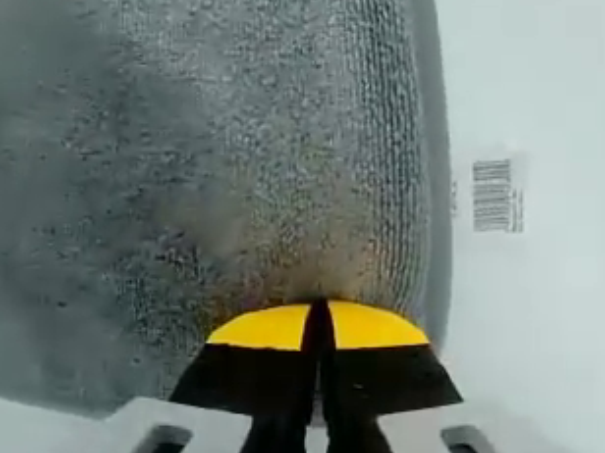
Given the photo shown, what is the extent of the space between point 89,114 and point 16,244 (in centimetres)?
5.3

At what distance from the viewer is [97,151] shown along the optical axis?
110 mm

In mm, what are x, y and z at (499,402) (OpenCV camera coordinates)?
(76, 75, 143)

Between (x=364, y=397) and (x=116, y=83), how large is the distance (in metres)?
0.102

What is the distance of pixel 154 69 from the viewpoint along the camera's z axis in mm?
105

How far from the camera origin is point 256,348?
9.2 centimetres

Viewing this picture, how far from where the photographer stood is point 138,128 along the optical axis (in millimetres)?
108

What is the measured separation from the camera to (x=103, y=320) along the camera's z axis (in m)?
0.120

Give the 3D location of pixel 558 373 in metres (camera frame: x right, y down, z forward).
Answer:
(0.102, 0.068, 0.142)

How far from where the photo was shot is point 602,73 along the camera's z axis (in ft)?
0.388

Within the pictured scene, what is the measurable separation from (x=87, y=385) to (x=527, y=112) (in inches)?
7.11

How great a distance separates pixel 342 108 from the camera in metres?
0.106

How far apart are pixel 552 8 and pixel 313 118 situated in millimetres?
98

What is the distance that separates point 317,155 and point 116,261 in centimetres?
6.7

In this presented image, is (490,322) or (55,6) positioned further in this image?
(490,322)

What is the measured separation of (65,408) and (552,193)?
0.660ft

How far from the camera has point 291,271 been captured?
0.380 ft

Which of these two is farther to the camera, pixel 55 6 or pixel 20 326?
pixel 20 326

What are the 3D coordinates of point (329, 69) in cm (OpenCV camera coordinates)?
(0.7, -4.1, 10.4)

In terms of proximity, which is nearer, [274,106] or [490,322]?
[274,106]

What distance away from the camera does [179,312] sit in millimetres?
118
